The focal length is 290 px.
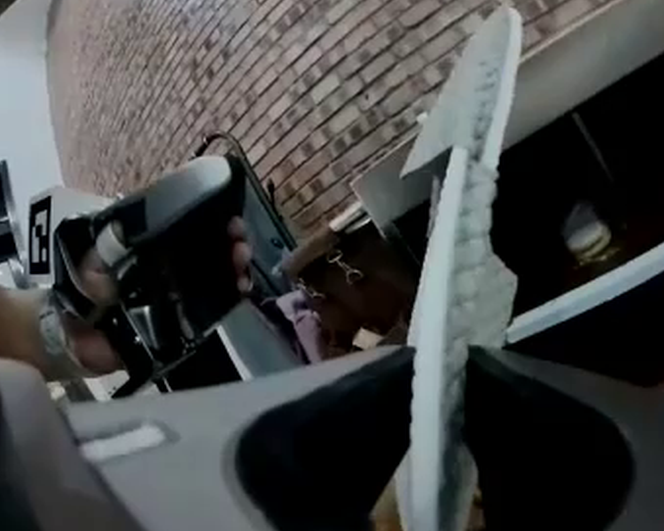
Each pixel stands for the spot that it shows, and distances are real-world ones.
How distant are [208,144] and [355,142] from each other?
0.461 meters

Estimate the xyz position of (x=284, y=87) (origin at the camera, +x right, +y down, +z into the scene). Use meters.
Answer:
(-0.195, -0.590, 0.938)

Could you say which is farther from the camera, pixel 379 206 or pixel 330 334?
pixel 330 334

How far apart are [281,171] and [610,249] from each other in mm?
1009

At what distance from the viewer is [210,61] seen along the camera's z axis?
108.8 centimetres

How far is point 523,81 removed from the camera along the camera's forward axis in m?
0.230

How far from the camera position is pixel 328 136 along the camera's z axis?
0.914 meters

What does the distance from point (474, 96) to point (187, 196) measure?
16.9 cm

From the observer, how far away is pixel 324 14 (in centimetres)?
77.6

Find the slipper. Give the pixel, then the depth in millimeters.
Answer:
[459,251], 95 millimeters

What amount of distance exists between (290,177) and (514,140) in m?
0.875

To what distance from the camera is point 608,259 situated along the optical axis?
31.6 cm

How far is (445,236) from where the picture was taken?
0.315 ft

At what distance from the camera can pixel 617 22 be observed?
0.464 feet

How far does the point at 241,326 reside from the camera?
0.685 m

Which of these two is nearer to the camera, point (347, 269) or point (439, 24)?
point (347, 269)

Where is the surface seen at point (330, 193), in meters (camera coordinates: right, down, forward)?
(-0.013, -0.236, 0.984)

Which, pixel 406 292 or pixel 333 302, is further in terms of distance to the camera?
pixel 333 302
